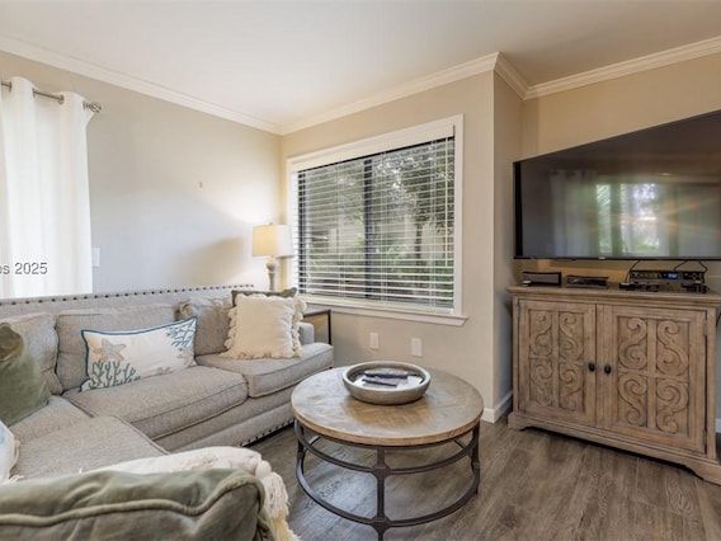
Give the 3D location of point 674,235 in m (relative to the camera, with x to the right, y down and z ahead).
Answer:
(1.69, -0.19, 2.10)

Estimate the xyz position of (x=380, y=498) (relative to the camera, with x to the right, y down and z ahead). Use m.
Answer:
(0.07, 0.88, 1.48)

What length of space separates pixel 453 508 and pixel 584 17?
255cm

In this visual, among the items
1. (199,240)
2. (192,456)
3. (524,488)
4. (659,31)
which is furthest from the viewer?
(199,240)

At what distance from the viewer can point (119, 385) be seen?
6.38ft

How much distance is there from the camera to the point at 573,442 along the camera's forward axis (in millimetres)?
2336

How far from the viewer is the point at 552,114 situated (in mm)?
2929

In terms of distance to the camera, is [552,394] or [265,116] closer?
[552,394]

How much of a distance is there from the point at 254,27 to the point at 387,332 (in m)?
2.26

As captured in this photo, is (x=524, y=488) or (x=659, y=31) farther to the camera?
(x=659, y=31)

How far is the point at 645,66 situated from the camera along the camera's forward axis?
256 centimetres

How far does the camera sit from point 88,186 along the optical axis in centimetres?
251

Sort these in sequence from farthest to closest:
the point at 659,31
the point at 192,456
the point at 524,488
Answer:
the point at 659,31 → the point at 524,488 → the point at 192,456

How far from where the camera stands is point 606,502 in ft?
5.80

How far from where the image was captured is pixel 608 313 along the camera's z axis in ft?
7.24

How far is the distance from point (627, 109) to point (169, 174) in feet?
11.0

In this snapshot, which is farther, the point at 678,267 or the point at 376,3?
the point at 678,267

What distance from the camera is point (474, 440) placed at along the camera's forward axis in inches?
68.1

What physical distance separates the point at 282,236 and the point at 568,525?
268cm

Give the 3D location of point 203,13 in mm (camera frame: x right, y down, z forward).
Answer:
(-841, -1375, 2036)

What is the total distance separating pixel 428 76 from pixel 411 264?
1.38 metres

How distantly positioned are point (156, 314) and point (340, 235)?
1667 millimetres

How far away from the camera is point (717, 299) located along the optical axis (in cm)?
189
